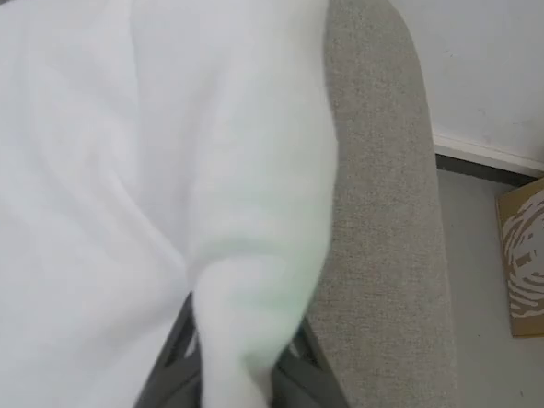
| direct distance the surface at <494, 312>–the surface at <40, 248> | 739 millimeters |
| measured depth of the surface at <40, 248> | 109 millimeters |
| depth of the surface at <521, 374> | 696 millimeters |
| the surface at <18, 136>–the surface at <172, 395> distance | 86 millimeters |
